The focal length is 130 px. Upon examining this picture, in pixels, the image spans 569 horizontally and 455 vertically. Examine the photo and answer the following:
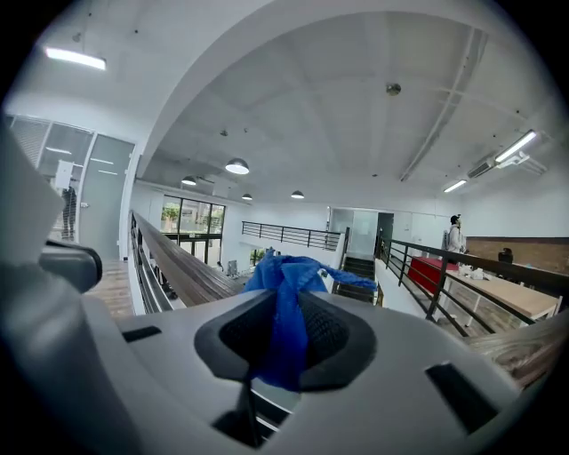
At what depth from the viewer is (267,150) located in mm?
4238

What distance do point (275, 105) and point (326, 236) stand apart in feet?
17.578

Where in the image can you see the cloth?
(284,299)

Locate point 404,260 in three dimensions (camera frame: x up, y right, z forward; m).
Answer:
(-0.769, 2.393, 2.123)

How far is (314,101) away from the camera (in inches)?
86.16

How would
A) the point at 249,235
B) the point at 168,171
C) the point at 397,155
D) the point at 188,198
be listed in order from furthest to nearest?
the point at 249,235 → the point at 188,198 → the point at 168,171 → the point at 397,155

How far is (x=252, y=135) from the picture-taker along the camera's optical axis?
11.215 feet

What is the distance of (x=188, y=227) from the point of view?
5.930 m

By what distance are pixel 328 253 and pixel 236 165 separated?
5.105m

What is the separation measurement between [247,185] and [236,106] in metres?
5.181

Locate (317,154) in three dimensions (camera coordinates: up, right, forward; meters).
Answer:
(2.366, 1.094, 4.262)

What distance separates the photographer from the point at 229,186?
5635 mm

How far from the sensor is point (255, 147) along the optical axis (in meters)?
4.009

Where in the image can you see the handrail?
(182,267)

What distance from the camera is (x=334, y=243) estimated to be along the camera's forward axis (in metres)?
6.193

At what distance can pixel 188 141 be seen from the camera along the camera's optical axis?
3352 millimetres

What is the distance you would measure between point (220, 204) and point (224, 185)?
7.879 feet

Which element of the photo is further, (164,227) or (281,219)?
(281,219)

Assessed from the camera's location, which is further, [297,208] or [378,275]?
[297,208]
